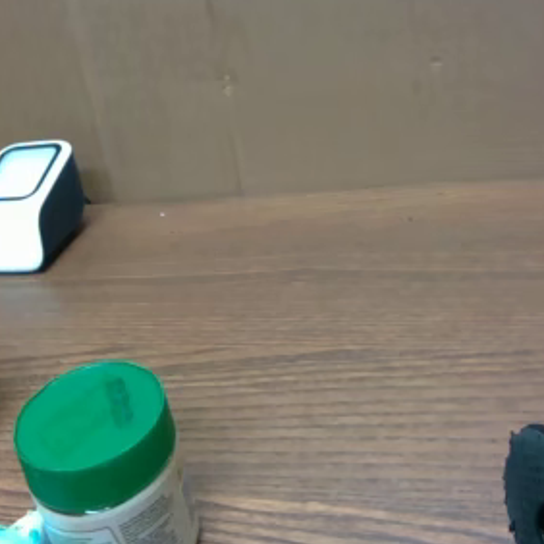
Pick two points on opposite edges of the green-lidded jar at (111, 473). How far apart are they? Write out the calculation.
True size ≈ 6.1 cm
Edge pixels: (30, 493), (179, 457)
Size in the image = √((179 − 30)² + (493 − 457)²) = 153 px
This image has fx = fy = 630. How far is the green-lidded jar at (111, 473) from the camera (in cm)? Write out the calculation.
Depth = focal length × true size ÷ size in the image = 630 × 6.1 ÷ 153 = 25.1 cm
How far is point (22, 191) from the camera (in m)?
0.58
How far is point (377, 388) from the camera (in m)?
0.36
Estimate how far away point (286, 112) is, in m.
0.61
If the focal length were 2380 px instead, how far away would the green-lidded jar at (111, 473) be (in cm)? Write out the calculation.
Depth = focal length × true size ÷ size in the image = 2380 × 6.1 ÷ 153 = 94.9 cm
